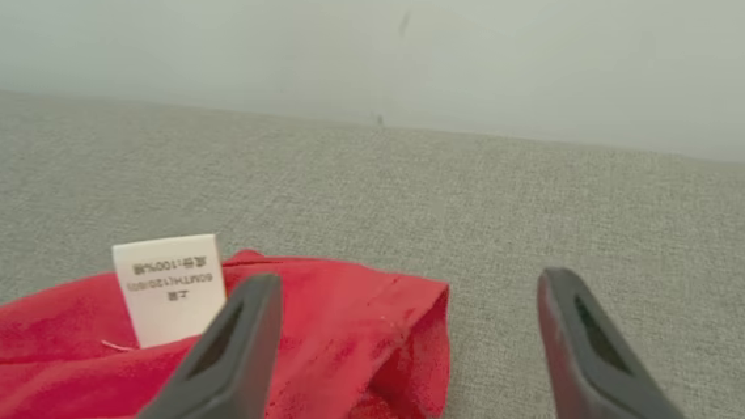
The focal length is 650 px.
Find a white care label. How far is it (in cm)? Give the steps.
Pixel: (166, 267)
Opposite edges: (124, 297), (222, 280)
Size in pixels = √((222 − 124)² + (297 − 280)²) = 99 px
Actual size ≈ 2.5 cm
Depth = focal length × actual size / size in pixels = 650 × 2.5 / 99 = 16.4 cm
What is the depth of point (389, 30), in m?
0.515
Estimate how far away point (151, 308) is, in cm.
16.7
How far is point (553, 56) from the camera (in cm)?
49.7
